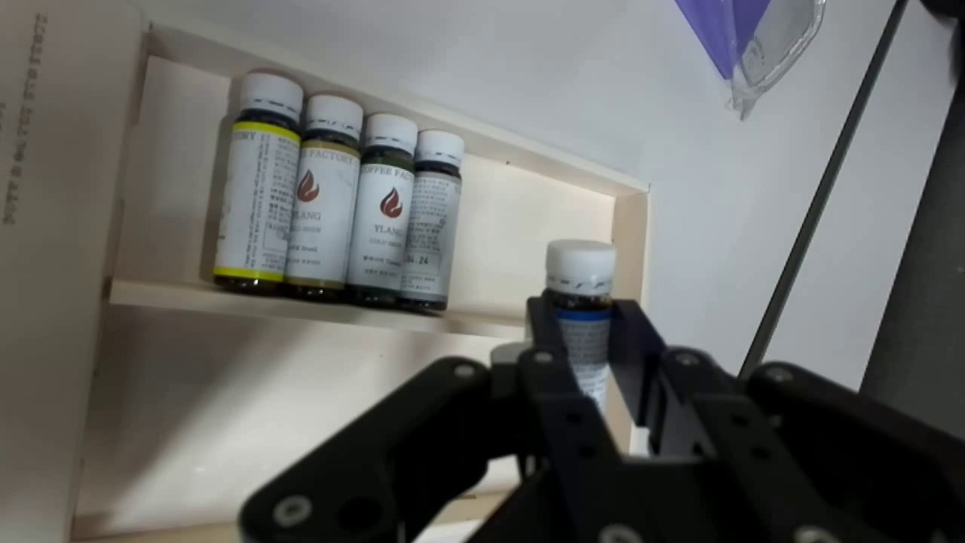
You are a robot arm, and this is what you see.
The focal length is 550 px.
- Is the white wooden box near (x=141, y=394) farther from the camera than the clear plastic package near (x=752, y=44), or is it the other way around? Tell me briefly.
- Looks like the clear plastic package.
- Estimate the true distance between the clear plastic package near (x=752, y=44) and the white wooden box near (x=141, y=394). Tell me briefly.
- It's about 44.8 centimetres.
